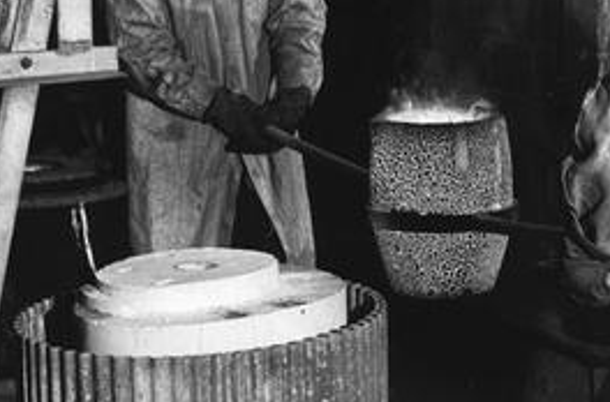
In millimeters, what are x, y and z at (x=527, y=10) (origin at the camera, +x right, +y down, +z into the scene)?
(866, -741, 7444)

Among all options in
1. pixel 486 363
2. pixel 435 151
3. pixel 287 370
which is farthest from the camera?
pixel 486 363

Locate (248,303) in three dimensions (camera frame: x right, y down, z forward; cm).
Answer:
(-10, 19, 358)

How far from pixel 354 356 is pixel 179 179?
2.47 metres

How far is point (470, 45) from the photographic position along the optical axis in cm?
771

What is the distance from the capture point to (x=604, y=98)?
3.19 metres

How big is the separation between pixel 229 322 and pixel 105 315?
0.26 m

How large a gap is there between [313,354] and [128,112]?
2.58m

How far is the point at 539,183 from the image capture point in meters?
7.51

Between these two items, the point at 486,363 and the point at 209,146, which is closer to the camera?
the point at 209,146

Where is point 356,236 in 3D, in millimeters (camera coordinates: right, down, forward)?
(237, 163, 8788)

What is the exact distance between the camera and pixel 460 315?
7.14 meters

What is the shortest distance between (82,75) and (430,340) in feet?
12.3

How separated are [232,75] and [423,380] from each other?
5.67ft

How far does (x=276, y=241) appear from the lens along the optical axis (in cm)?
604

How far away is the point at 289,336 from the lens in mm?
3502

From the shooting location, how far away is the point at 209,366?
335 centimetres

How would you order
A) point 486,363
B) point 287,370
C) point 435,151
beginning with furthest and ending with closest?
point 486,363 → point 435,151 → point 287,370

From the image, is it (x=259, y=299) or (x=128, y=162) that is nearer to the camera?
(x=259, y=299)

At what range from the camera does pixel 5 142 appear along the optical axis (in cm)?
376

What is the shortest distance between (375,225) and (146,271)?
2.01m

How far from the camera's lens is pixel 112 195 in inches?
267
